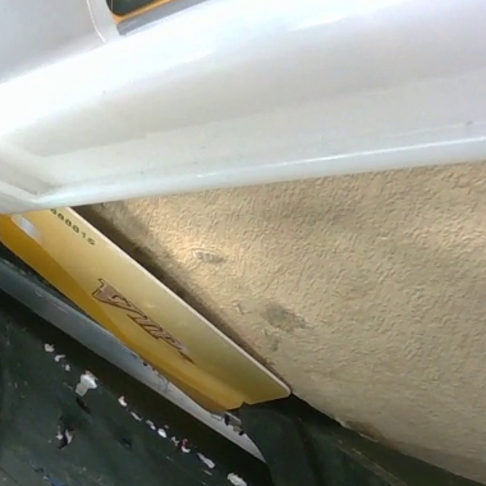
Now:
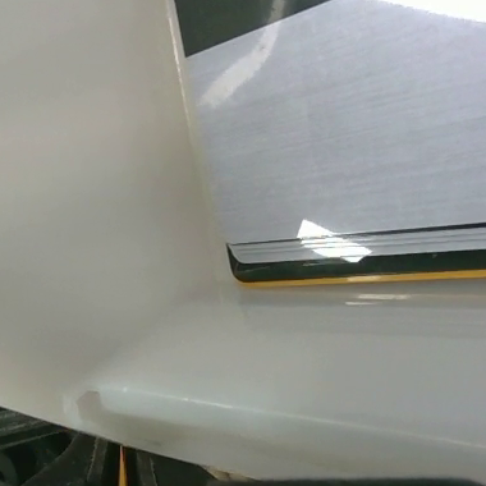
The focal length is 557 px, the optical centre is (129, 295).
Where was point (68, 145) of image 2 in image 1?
out of view
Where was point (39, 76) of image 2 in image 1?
out of view
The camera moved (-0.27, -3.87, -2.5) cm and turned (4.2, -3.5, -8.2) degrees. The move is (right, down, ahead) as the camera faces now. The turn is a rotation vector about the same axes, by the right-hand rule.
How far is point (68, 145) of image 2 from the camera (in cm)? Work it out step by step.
Match in image 1: out of view, so can't triangulate
Depth ≈ 10.9 cm
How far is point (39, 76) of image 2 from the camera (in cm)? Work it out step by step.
Match in image 1: out of view, so can't triangulate
Depth ≈ 10.4 cm
